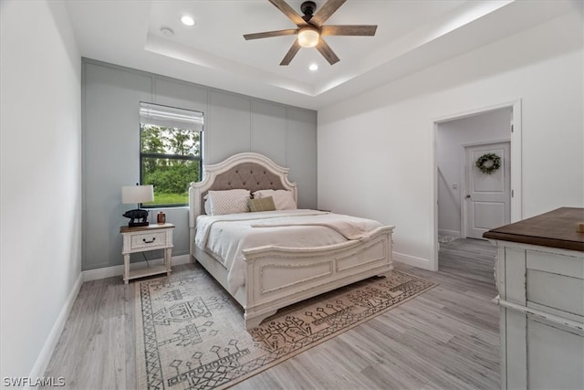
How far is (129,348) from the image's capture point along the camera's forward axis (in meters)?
1.78

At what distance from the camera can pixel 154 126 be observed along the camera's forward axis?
3662 mm

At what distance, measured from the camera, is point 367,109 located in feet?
14.0

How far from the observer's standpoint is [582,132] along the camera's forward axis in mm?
2312

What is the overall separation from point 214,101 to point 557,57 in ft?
13.9

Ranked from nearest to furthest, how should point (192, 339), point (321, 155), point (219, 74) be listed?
point (192, 339) < point (219, 74) < point (321, 155)

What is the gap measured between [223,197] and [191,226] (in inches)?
25.7

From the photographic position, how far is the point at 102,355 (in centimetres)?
170

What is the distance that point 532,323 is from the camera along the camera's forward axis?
903 mm

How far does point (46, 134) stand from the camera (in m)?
1.75

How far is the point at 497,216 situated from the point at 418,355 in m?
4.94

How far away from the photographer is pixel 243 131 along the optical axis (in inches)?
172

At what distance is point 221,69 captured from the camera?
3.48 metres

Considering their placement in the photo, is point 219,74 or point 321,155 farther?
point 321,155

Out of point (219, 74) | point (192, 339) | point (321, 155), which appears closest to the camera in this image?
point (192, 339)

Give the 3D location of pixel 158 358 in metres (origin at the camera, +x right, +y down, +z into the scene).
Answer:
(-0.92, 1.13, 1.68)

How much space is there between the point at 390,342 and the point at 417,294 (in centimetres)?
100

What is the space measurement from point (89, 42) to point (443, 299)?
4750 millimetres

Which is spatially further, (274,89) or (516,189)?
(274,89)

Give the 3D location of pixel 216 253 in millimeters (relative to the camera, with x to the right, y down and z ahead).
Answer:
(-806, 625, 2617)

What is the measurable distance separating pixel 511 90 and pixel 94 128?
197 inches

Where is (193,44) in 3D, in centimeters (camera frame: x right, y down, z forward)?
(-128, -196, 319)
